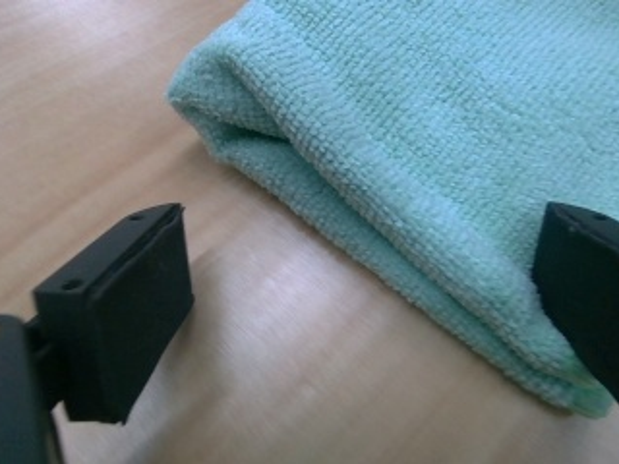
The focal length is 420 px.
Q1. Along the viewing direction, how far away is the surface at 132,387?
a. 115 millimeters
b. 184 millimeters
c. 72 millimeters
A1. c

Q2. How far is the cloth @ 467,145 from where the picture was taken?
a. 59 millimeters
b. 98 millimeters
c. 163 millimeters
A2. b

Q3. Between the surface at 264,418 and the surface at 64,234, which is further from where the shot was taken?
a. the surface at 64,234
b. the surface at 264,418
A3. a

